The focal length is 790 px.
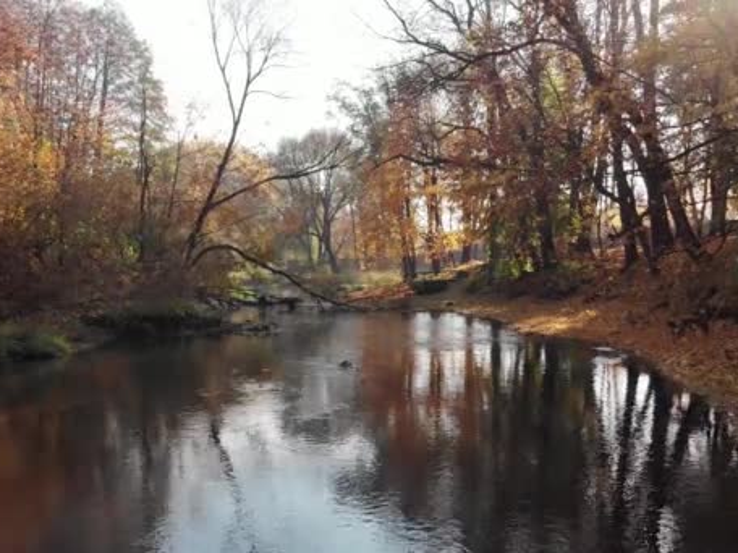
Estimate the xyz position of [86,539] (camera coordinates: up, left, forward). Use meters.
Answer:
(-2.60, 2.79, 7.75)

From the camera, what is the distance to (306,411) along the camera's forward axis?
1363cm

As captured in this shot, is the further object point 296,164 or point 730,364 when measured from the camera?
point 296,164

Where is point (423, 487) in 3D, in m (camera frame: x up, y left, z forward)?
(-2.42, -0.62, 9.03)

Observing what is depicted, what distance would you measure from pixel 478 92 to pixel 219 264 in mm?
12213

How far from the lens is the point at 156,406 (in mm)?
14351

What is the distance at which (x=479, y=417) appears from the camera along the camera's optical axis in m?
12.6

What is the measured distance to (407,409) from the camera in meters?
13.4

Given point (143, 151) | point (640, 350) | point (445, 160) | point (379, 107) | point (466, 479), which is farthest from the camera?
point (379, 107)

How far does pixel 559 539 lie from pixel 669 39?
917 cm

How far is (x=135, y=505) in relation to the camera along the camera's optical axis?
8.81 m

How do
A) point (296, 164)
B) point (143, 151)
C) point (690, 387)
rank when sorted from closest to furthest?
point (690, 387)
point (143, 151)
point (296, 164)

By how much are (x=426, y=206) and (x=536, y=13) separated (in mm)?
27807

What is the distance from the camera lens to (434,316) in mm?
31632

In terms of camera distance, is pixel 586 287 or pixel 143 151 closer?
pixel 586 287

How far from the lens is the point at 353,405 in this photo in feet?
45.8

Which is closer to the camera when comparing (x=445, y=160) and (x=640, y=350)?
(x=640, y=350)

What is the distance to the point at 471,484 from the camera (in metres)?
9.07

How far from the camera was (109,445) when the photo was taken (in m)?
11.6

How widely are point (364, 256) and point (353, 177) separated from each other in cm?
603

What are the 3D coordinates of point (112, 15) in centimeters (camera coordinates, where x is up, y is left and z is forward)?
(1214, 1192, 3647)

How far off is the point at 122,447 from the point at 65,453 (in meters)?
0.77

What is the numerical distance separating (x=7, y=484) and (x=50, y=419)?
3.84 metres
